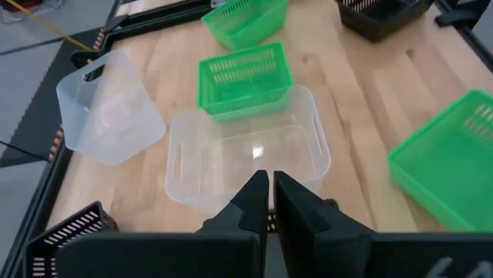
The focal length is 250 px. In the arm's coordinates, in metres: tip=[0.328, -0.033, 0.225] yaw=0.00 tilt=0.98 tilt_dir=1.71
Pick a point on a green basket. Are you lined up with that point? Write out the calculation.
Green basket: at (441, 163)
Where the gripper would land, going straight down: (298, 267)
Error right in the image: about 0.197 m
Error up in the image: about 0.113 m
Image right, in the arm's axes = (cos(yaw), sin(yaw)) = (cos(0.00), sin(0.00)) = (1.000, 0.000)
Image up, in the arm's axes = (-sin(yaw), cos(yaw)) = (0.000, 1.000)
Move = error right * image right + error up * image up = 0.197 * (1.000, 0.000) + 0.113 * (0.000, 1.000) = (0.197, 0.113) m
Goal = tip + move = (0.328, -0.033) + (0.197, 0.113) = (0.525, 0.080) m
Distance to move = sqrt(0.197^2 + 0.113^2) = 0.227 m
Lined up (within 0.02 m)? 0.227 >= 0.02, so no
